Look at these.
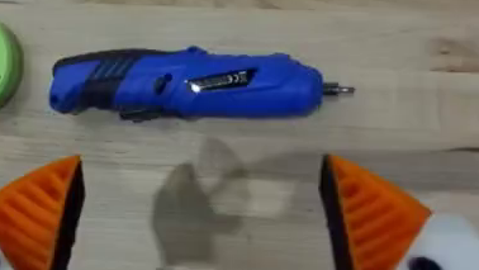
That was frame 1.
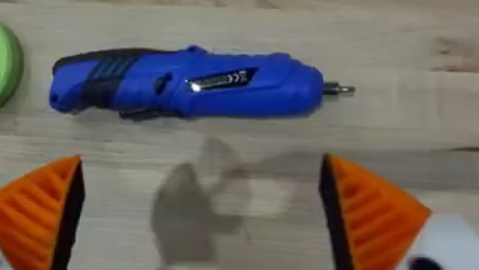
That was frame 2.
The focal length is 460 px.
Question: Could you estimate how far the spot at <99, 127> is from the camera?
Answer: 36.8 centimetres.

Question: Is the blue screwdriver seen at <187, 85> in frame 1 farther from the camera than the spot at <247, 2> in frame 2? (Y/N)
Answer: N.

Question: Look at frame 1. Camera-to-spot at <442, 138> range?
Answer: 36.7 centimetres.

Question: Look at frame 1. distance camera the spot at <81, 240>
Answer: 35.8 centimetres.

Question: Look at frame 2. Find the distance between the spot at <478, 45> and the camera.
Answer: 37.5 centimetres.

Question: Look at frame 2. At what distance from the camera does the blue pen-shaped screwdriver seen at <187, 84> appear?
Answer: 32.9 centimetres.

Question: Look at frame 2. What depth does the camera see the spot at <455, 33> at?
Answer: 37.6 centimetres.

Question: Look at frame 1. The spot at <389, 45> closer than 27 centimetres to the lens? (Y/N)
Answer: N.

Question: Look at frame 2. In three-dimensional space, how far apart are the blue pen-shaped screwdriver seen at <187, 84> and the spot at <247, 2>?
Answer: 9.7 centimetres.

